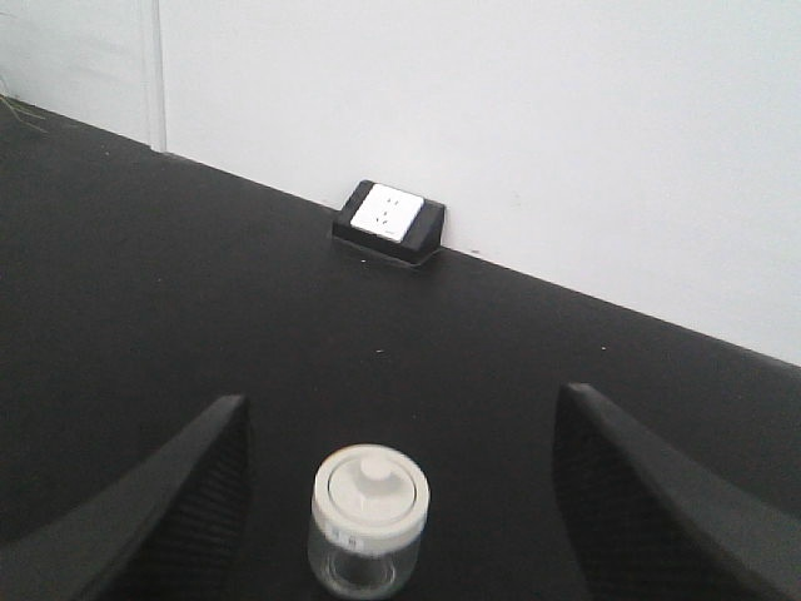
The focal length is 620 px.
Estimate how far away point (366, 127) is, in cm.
94.8
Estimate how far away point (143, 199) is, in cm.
97.2
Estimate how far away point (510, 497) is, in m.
0.545
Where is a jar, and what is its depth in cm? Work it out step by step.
Location: (371, 488)
Edges: (312, 515), (421, 530)
Span in the image = √((421 − 312)² + (530 − 515)²) = 110 px
True span ≈ 7.4 cm
Distance = focal length × true span / span in the image = 620 × 7.4 / 110 = 41.7 cm
